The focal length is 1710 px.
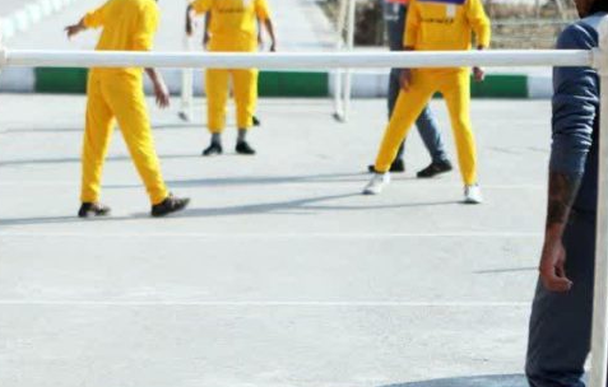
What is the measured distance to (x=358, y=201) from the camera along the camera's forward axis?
38.0 feet

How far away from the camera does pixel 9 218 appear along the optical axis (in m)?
10.7

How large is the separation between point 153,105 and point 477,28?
608cm

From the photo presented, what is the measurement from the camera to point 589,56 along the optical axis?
4.29m

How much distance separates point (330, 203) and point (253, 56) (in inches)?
290

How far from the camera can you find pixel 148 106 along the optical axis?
55.6 ft

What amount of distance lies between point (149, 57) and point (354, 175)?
28.5 ft

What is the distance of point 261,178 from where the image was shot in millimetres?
12529

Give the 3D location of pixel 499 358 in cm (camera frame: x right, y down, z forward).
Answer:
(84, 71, 740)

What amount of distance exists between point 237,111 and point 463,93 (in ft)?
8.88

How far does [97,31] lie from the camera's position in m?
23.4

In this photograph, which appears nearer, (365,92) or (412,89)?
(412,89)

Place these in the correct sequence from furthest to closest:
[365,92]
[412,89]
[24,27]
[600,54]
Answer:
1. [24,27]
2. [365,92]
3. [412,89]
4. [600,54]

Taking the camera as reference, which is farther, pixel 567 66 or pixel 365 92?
pixel 365 92

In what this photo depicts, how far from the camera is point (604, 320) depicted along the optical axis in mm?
4363

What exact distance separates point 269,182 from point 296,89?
6.16 m

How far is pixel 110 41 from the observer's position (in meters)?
10.6

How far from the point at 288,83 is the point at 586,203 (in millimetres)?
13721

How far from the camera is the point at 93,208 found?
10.8m

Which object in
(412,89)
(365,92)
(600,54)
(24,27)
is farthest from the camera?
(24,27)

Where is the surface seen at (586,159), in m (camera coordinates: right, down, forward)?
(0.76, -0.09, 4.64)

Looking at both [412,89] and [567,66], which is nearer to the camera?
[567,66]

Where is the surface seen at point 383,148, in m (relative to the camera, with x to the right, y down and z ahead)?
(0.54, -0.31, 11.86)
